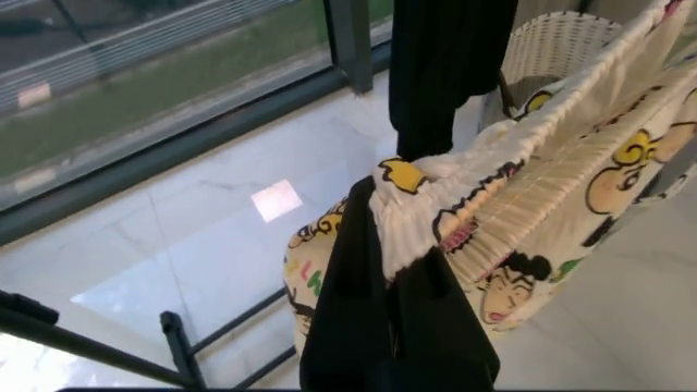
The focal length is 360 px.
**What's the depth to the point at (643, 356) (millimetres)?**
777 mm

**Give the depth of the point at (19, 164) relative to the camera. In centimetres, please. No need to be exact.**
103 cm

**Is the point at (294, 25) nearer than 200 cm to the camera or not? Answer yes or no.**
yes

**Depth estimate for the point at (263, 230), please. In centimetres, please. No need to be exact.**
103 cm

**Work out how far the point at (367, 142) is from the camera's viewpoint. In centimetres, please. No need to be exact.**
121 cm

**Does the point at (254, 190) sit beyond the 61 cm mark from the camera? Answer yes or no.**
yes

